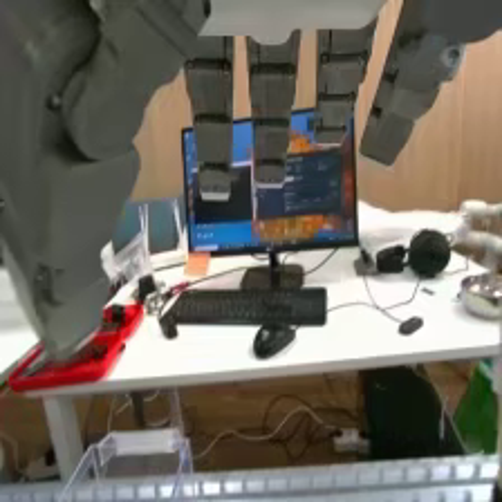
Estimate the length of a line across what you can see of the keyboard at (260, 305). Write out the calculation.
Real size: about 42.7 cm
Edge pixels: (173, 305), (326, 305)
Size in pixels = 326 - 173 = 153 px
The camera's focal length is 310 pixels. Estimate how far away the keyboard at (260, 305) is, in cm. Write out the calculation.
Depth = focal length * real size / size in pixels = 310 * 42.7 / 153 = 86.5 cm
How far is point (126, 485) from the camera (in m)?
0.33
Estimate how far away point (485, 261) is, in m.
2.25
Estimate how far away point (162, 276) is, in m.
1.18
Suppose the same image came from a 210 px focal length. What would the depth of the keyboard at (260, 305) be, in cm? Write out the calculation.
Depth = focal length * real size / size in pixels = 210 * 42.7 / 153 = 58.6 cm
